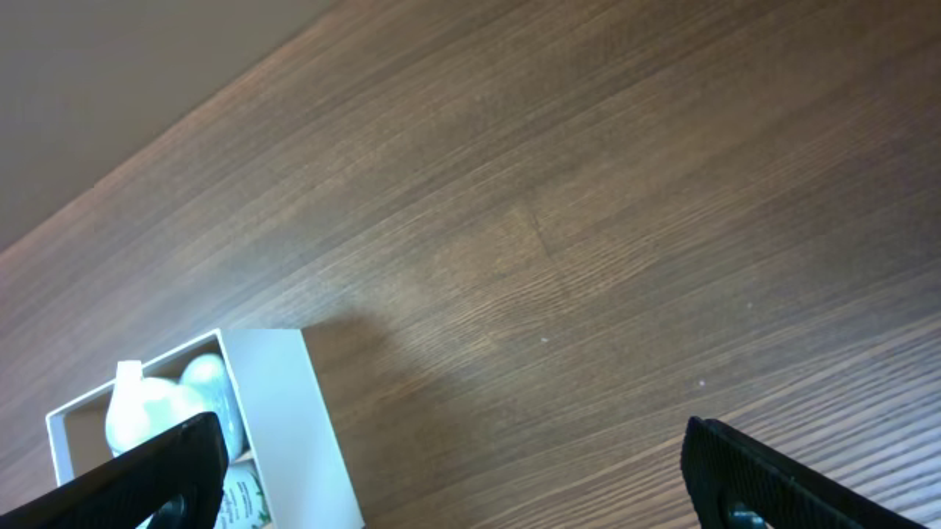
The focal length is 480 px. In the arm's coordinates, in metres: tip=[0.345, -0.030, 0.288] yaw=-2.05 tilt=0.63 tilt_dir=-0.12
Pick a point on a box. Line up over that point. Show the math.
Box: pixel (291, 440)
Going straight down, the gripper lands at: (560, 363)
Error right in the picture ≈ -0.205 m
Error up in the picture ≈ -0.060 m
Picture right, in the arm's axes = (cos(yaw), sin(yaw)) = (cos(-2.05), sin(-2.05)) = (-0.461, -0.887)
Picture up, in the arm's axes = (-sin(yaw), cos(yaw)) = (0.887, -0.461)
Move = error right · picture right + error up · picture up = -0.205 · (-0.461, -0.887) + (-0.060) · (0.887, -0.461) = (0.041, 0.209) m
Goal = tip + move = (0.345, -0.030) + (0.041, 0.209) = (0.386, 0.179) m
Length of the move = √(0.041² + 0.209²) = 0.213 m
Lined up already (within 0.02 m)? 0.213 ≥ 0.02, so no
